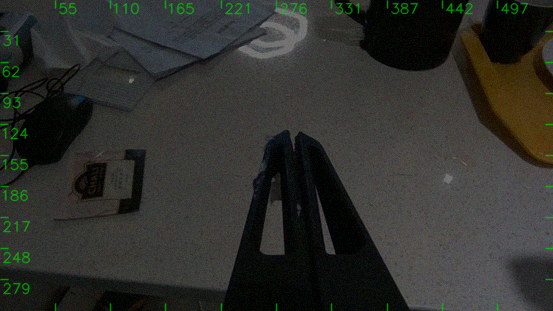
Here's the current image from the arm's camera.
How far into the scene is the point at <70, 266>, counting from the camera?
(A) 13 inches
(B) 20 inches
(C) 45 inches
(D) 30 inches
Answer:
A
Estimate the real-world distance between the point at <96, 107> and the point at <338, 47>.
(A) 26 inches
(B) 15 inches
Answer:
B
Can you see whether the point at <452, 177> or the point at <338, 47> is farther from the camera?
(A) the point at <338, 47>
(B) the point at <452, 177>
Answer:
A
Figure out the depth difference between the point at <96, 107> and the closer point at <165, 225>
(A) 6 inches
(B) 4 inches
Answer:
B
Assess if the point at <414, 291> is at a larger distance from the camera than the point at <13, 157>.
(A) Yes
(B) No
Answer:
B
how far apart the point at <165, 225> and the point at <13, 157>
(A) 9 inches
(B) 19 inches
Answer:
A
